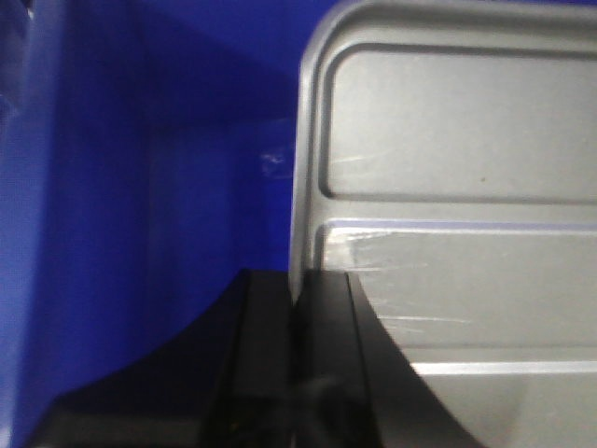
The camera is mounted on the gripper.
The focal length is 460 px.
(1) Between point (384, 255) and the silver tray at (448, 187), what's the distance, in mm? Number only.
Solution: 26
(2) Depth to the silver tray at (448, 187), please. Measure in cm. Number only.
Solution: 12.8
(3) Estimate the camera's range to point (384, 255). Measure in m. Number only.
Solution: 0.128
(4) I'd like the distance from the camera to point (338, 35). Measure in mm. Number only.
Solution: 119
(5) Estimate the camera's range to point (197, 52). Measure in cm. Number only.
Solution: 33.2
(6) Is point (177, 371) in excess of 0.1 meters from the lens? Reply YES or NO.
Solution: NO.
